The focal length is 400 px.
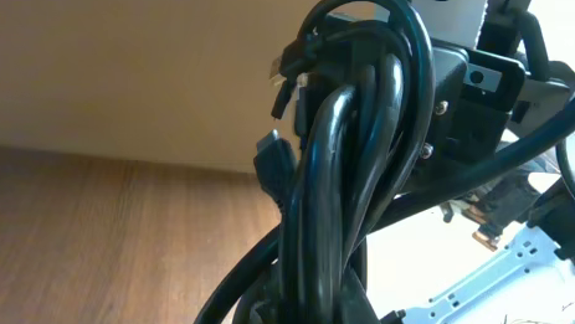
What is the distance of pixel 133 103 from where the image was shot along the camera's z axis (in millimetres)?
838

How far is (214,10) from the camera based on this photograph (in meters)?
0.760

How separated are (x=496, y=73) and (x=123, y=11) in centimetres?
72.0

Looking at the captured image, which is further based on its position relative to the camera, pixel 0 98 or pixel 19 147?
pixel 19 147

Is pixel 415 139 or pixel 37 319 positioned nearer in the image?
pixel 415 139

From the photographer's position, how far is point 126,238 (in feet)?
2.357

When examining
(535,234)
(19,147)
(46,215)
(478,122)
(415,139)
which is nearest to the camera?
(415,139)

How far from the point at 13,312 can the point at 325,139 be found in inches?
24.97

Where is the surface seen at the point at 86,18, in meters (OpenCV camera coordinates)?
(-0.358, -0.259, 0.735)

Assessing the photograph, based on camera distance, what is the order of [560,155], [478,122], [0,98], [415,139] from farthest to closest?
[0,98] > [560,155] > [478,122] > [415,139]

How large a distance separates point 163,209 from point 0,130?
1.173 ft

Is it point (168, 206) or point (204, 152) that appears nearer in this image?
point (168, 206)

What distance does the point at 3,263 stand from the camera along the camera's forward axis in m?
0.620

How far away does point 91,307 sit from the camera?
0.596m

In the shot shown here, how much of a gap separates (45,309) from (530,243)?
623mm

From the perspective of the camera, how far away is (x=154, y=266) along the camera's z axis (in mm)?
683

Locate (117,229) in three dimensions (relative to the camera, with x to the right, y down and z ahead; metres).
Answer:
(-0.295, 0.116, 0.730)

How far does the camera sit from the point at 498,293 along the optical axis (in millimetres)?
433

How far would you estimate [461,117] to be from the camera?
0.196 metres

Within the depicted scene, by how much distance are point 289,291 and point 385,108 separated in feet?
0.156

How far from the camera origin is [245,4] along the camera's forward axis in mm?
762

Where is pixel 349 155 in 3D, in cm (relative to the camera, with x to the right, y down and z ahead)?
(1.5, -0.2, 9.5)

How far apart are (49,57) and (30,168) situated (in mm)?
213
